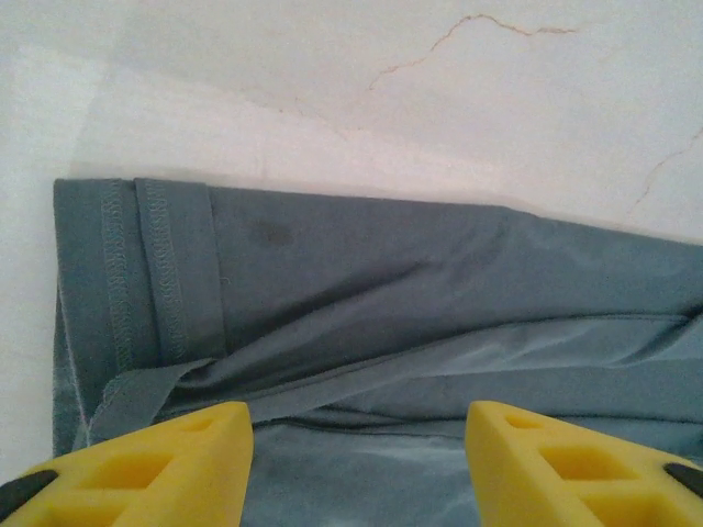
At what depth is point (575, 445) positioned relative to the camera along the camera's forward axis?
0.071 metres

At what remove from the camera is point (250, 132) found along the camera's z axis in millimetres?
179

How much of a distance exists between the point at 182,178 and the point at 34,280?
0.066m

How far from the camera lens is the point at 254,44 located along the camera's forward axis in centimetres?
17.5

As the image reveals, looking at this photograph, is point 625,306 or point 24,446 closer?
point 24,446

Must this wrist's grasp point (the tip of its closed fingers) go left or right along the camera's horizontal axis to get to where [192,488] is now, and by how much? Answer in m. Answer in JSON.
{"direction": "left", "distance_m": 0.025}

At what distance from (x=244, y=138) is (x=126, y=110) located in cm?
4.4

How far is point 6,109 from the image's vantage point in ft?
0.493

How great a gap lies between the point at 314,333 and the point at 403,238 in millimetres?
62

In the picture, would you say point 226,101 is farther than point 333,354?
No

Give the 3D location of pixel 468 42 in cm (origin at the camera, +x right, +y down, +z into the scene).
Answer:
(5.7, -10.7, 20.8)

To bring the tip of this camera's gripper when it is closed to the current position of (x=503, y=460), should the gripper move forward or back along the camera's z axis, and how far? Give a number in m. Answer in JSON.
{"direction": "back", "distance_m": 0.021}

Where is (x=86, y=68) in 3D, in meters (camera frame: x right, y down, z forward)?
(-0.097, -0.071, 0.157)

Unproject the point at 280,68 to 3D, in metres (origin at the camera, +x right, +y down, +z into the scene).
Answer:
(-0.030, -0.081, 0.180)

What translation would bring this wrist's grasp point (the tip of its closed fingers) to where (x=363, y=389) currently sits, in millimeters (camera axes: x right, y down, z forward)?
(4, 27, 117)

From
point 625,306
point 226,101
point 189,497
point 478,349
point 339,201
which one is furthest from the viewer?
point 625,306

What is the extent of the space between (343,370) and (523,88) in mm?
170

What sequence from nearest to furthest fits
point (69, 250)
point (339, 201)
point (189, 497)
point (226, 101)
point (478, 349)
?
point (189, 497) < point (69, 250) < point (226, 101) < point (339, 201) < point (478, 349)

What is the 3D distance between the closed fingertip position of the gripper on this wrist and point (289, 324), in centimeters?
10.1

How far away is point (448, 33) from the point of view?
0.204 meters

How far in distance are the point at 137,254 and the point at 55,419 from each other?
6.6 cm

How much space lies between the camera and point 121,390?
0.147 m

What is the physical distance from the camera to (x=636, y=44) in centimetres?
24.5

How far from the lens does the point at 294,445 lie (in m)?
0.204

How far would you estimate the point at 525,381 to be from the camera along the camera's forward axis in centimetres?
24.9

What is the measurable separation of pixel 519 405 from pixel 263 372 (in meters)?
0.153

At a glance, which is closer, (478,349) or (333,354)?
(333,354)
